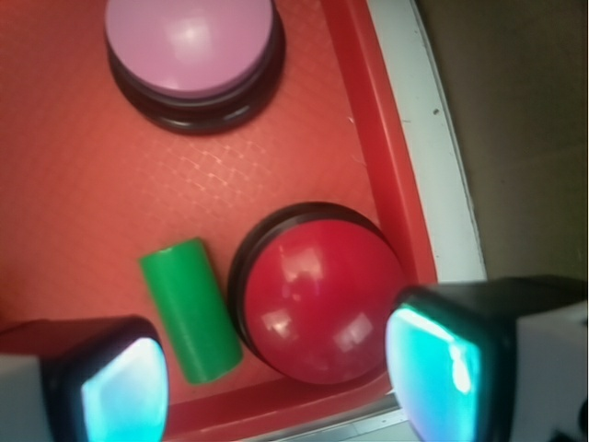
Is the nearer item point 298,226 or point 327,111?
point 298,226

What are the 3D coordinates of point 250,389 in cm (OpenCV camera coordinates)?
(-1.5, 8.7, 15.9)

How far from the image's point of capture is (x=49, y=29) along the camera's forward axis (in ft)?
0.484

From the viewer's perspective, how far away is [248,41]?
128 mm

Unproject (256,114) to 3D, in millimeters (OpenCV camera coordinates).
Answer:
(-12, -58, 159)

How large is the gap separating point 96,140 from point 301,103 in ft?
0.355

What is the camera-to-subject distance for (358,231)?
0.127m

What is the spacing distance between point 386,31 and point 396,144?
0.075 metres

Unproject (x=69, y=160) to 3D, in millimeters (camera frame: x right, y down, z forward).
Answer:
(-108, -33, 150)

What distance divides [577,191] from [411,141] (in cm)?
8.2

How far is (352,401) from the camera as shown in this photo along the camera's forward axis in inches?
5.91

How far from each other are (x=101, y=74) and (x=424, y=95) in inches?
6.96

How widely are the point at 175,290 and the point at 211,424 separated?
0.074m

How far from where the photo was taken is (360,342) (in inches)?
4.89

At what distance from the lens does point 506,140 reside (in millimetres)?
138

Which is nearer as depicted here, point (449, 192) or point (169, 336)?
point (169, 336)

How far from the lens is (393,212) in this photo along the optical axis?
152 mm

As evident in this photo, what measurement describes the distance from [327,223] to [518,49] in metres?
0.113

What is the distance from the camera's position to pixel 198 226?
0.512ft

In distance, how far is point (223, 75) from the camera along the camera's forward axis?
0.127 m
